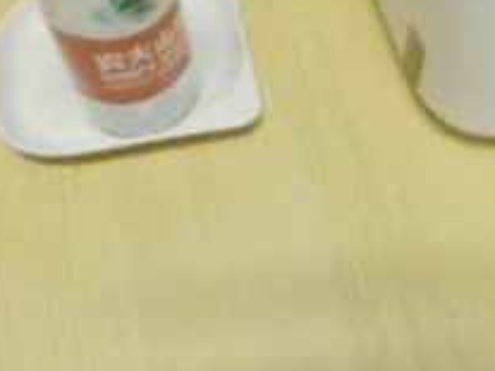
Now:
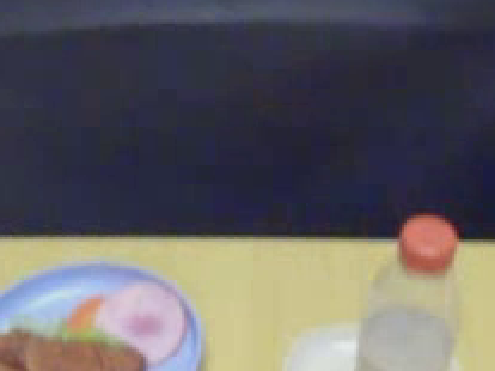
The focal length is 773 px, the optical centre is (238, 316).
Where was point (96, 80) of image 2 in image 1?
out of view
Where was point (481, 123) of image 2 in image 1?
out of view
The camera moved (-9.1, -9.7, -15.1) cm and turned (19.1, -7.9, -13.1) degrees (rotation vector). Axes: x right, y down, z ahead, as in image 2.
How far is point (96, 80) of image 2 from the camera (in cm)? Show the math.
Same point in image 1: out of view, so can't triangulate
Depth by eye ~ 73.0 cm
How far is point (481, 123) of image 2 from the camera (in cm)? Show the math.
Same point in image 1: out of view, so can't triangulate
Depth by eye ~ 74.2 cm
